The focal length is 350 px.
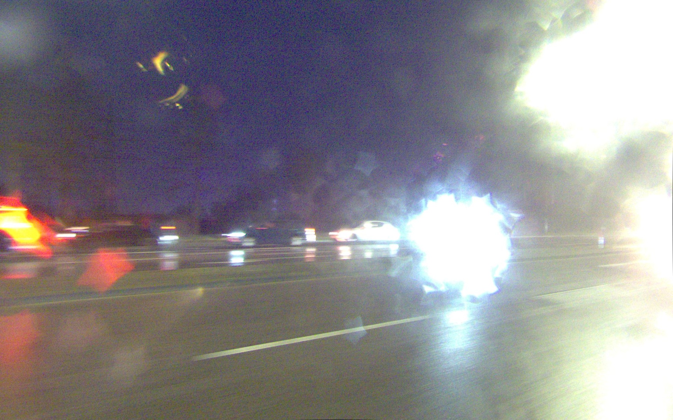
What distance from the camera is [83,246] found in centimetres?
1383

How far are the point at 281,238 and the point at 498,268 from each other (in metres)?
11.1

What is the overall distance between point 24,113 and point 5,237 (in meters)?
10.8

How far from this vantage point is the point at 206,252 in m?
12.8

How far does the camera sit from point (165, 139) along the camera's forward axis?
93.6 feet

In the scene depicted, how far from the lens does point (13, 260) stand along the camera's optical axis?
1013cm

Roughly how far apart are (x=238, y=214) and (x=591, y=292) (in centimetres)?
2802

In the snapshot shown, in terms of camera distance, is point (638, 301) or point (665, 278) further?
point (665, 278)

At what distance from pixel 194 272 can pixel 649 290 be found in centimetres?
959

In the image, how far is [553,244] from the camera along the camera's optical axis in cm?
1683

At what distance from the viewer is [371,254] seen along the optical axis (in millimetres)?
11040

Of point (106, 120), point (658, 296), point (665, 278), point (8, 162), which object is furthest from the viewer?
point (106, 120)

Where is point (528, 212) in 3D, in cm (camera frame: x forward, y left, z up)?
(5095, -2797, -1)

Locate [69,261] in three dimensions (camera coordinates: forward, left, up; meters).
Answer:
(9.88, 7.70, -1.34)

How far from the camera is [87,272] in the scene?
7.16 m

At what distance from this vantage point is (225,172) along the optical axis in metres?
30.6

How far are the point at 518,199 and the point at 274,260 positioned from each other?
160 ft

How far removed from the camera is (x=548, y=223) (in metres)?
53.9

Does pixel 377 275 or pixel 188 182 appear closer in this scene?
pixel 377 275

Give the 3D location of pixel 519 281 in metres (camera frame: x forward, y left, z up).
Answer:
(8.01, -4.19, -1.54)

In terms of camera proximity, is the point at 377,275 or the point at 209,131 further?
the point at 209,131

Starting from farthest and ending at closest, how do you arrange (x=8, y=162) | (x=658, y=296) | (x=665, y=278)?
(x=8, y=162)
(x=665, y=278)
(x=658, y=296)

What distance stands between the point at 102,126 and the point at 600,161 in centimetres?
3452
